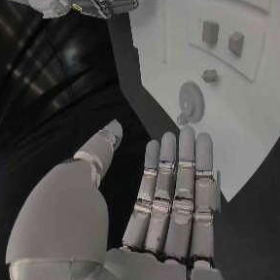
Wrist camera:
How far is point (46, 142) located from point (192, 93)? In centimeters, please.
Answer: 122.7cm
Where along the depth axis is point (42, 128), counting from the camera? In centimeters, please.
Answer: 114.5cm
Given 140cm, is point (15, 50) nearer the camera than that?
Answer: yes
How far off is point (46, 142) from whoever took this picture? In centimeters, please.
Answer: 101.2cm
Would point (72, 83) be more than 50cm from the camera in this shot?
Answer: yes
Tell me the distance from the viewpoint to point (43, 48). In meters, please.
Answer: 0.842m
